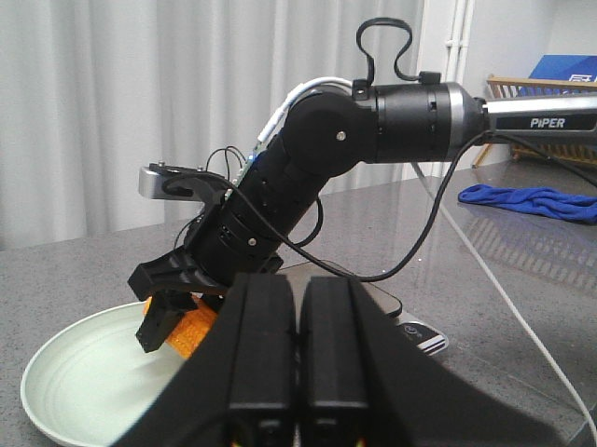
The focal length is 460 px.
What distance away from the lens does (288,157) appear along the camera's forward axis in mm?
331

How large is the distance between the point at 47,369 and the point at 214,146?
49.9 cm

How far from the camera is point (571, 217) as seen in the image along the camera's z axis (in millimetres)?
915

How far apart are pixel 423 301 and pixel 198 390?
0.53 metres

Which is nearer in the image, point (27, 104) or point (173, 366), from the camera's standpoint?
point (173, 366)

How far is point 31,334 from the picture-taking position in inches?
18.27

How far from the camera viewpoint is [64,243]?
69.5cm

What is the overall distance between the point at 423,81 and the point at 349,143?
3.12 inches

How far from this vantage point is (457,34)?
113.8cm

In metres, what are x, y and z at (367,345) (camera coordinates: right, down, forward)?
(0.012, 0.026, 0.084)

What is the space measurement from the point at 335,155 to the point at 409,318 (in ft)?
0.81

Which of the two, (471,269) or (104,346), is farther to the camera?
(471,269)

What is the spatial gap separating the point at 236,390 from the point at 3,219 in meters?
0.71

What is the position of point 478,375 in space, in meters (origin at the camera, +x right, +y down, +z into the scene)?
(0.168, 0.162, 0.431)

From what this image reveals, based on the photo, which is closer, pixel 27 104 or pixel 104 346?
pixel 104 346

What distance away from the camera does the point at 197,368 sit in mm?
78

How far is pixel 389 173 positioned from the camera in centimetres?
115.7

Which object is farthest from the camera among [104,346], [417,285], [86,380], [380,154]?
[417,285]

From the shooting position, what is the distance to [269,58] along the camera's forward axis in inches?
33.58

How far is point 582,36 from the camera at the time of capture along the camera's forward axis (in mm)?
1351

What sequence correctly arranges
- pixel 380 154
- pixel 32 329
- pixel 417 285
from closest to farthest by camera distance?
pixel 380 154, pixel 32 329, pixel 417 285

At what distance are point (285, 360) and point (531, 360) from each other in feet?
1.51

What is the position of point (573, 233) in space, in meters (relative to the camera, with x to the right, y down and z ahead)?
(0.503, 0.056, 0.847)
